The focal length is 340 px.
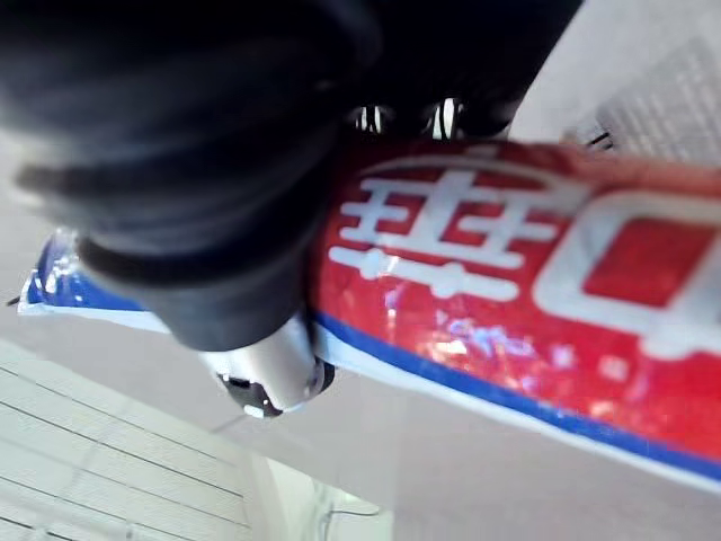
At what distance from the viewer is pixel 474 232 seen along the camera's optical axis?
0.067 metres

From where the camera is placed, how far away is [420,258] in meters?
0.069

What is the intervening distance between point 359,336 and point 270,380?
0.028 meters

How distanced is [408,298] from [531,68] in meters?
0.053

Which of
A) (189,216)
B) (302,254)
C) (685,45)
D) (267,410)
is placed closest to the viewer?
(189,216)

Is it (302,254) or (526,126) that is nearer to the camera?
(302,254)

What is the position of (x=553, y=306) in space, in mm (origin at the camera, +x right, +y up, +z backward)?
(36, -4, -60)

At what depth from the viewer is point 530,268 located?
6.1 centimetres

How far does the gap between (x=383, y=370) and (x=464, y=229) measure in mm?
35

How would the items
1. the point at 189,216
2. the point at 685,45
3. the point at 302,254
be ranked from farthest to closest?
the point at 685,45, the point at 302,254, the point at 189,216

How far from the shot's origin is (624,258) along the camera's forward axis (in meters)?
0.059

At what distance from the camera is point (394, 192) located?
0.250ft

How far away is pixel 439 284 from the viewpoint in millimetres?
67

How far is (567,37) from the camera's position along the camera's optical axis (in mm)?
402

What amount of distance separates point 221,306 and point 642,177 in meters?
0.087

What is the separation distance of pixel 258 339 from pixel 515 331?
0.174 ft

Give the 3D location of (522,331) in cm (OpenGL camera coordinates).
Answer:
(3.1, -0.9, -6.2)

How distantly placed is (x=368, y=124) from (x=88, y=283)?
0.384 feet

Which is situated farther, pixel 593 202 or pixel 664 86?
pixel 664 86

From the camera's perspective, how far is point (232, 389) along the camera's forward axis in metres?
0.089

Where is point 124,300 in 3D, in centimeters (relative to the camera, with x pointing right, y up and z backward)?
(-7.9, -0.7, -11.8)

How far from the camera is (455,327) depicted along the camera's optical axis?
67 mm

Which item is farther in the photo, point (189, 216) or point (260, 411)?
point (260, 411)
